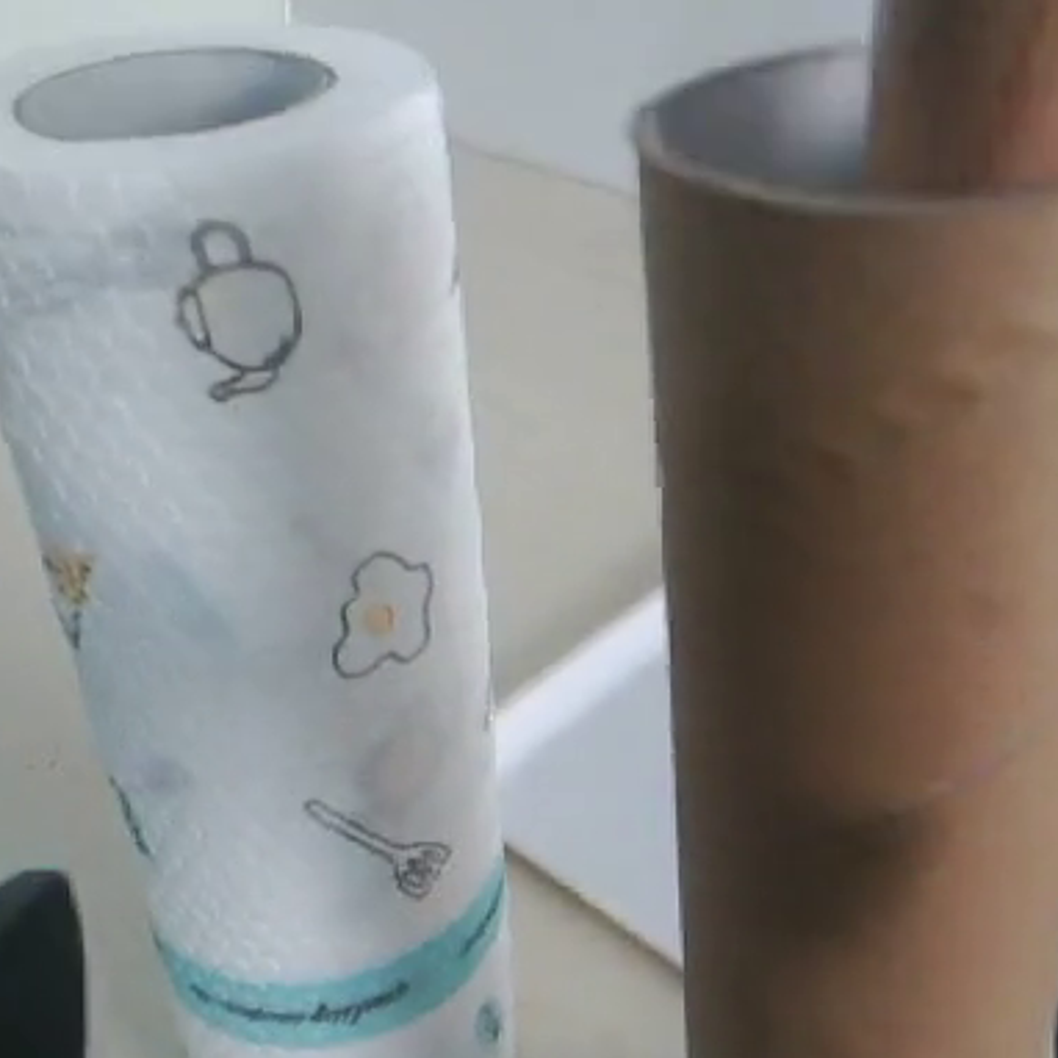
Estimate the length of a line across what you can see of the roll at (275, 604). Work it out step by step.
Real span: about 7.3 cm
Edge pixels: (75, 663), (481, 544)
Span in the image = sqrt((481 - 75)^2 + (663 - 544)^2) = 423 px
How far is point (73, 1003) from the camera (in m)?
0.117
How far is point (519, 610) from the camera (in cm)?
50.9
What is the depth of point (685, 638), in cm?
14.2
